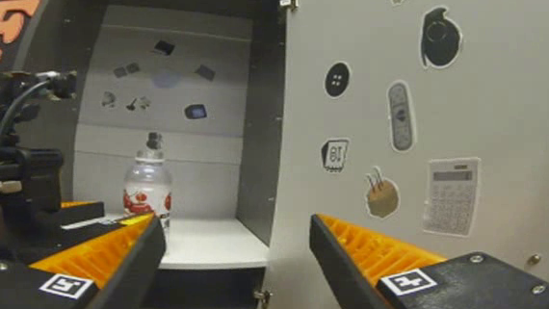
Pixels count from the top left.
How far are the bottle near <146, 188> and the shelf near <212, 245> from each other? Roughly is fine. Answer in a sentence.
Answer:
I get 223 millimeters.
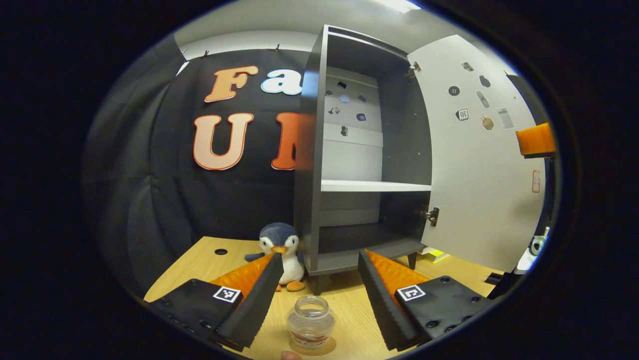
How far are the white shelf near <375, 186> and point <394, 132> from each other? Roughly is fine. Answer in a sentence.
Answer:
I get 405 millimeters.
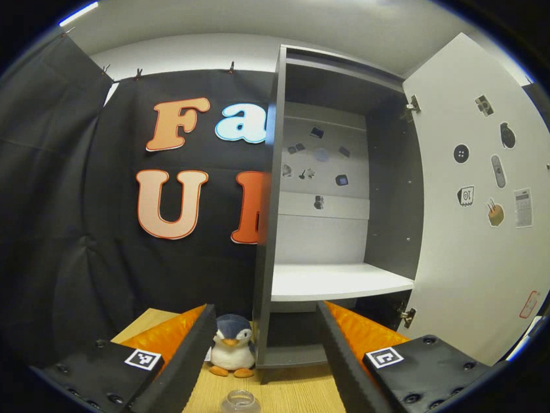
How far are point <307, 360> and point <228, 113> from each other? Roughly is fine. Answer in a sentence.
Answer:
I get 1048 millimeters.
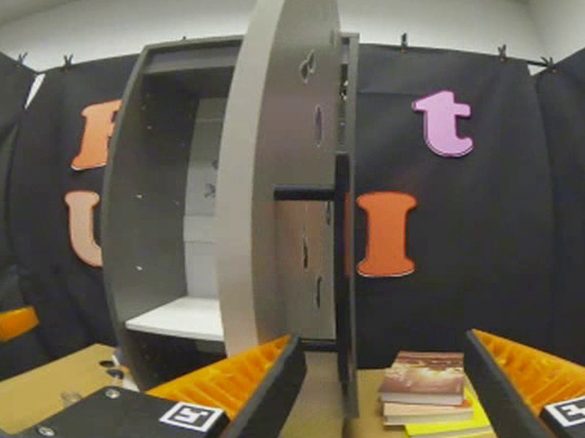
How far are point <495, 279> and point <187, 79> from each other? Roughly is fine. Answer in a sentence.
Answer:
I get 970 millimeters.
